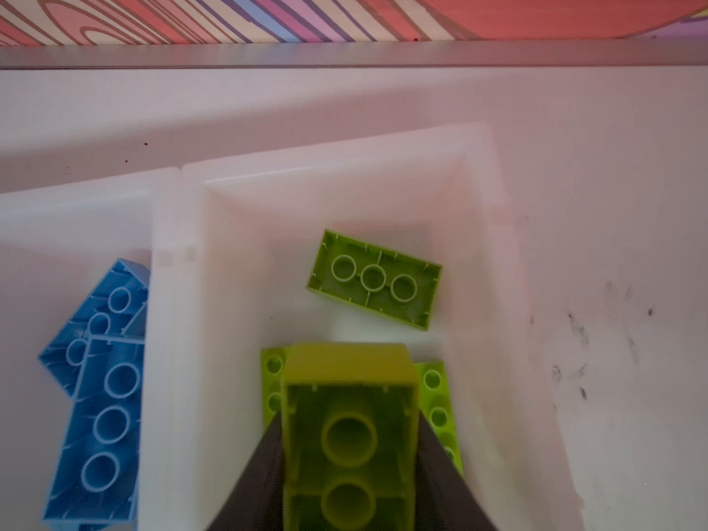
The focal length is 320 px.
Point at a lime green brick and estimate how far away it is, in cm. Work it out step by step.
Position in the image: (349, 389)
Edge pixels: (282, 437), (417, 437)
Apparent size = 417 - 282 = 135 px
True size ≈ 3.2 cm
Depth = focal length · true size / apparent size = 320 · 3.2 / 135 = 7.6 cm
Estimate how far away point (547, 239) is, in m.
0.184
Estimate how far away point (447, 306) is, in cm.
16.0
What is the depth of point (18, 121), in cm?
24.8
